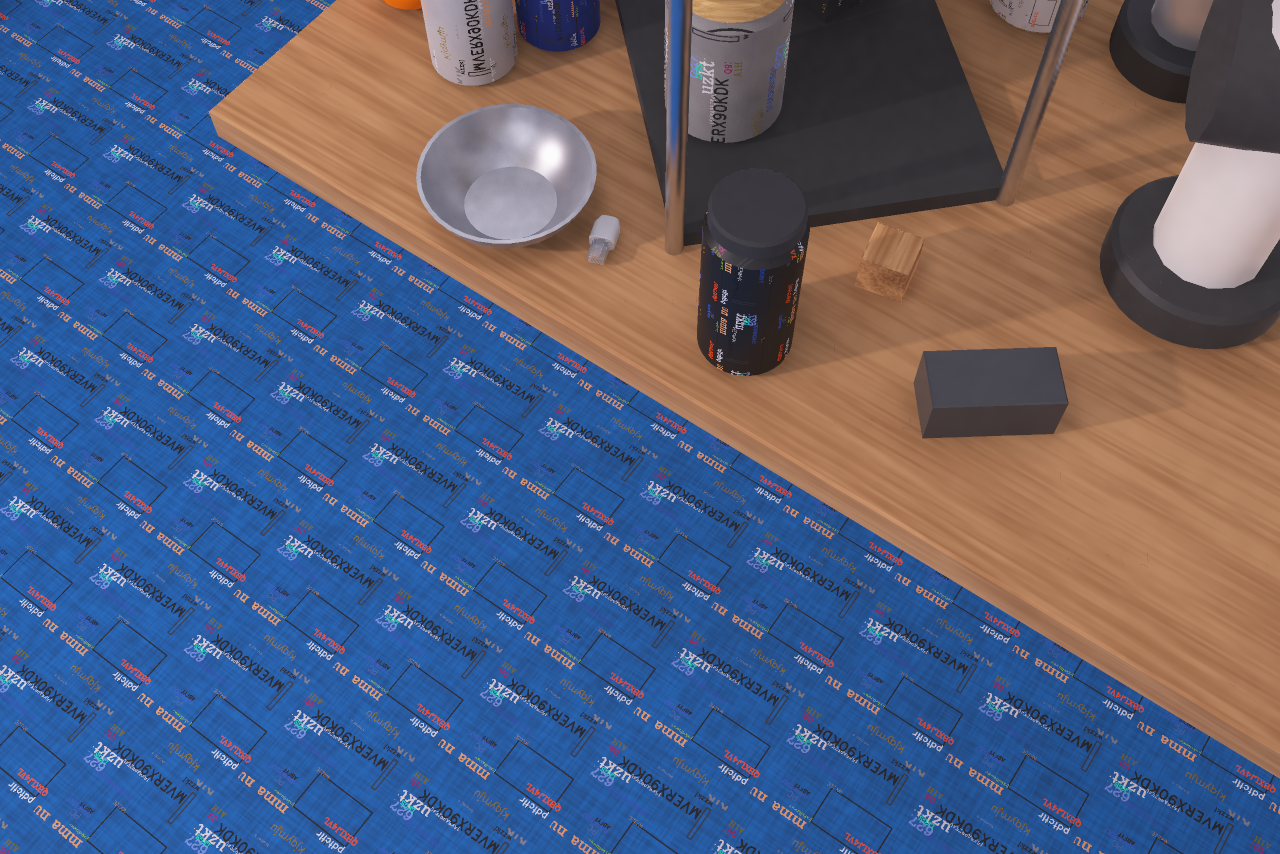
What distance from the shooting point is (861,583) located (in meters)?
1.746

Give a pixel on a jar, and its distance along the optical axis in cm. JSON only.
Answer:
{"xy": [751, 270], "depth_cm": 80.1}

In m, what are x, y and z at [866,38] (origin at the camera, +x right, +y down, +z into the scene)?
(0.168, -0.288, 1.036)

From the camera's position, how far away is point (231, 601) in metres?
1.739

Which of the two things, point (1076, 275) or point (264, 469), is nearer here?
point (1076, 275)

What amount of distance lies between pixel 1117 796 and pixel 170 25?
1792 millimetres

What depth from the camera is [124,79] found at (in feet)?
7.142

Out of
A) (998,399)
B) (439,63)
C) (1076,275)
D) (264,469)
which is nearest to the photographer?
(998,399)

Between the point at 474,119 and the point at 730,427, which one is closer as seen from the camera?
the point at 730,427

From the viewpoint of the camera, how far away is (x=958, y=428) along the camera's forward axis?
87.2 cm

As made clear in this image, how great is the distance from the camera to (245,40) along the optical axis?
2.217 metres

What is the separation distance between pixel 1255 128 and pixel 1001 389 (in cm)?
20.3

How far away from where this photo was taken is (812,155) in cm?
98.1

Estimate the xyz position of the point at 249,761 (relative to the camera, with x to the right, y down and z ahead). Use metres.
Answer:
(-0.457, 0.391, 1.638)

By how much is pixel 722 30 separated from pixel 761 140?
0.114m

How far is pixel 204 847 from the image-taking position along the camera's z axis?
62.53 inches

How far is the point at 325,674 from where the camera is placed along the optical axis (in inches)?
66.55

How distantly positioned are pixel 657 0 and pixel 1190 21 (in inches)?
15.04
